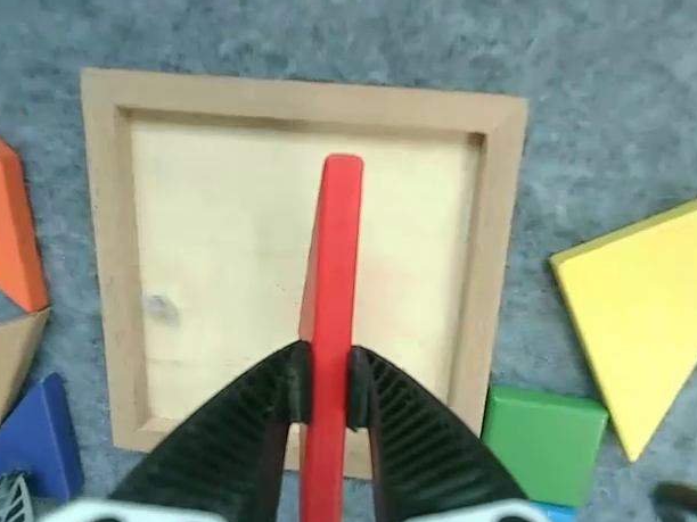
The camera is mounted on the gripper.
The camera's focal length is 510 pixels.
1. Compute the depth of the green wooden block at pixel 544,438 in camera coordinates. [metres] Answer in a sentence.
From the lens, the green wooden block at pixel 544,438 is about 0.159 metres away.
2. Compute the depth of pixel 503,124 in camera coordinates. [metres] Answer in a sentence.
From the lens, pixel 503,124 is about 0.136 metres away.
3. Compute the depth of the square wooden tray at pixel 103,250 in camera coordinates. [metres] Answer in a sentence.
From the lens, the square wooden tray at pixel 103,250 is about 0.158 metres away.
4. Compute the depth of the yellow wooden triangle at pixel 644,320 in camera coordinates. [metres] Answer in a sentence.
From the lens, the yellow wooden triangle at pixel 644,320 is about 0.145 metres away.
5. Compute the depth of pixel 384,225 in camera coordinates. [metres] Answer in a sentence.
From the lens, pixel 384,225 is about 0.151 metres away.
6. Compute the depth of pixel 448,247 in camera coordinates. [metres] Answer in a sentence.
From the lens, pixel 448,247 is about 0.150 metres away.
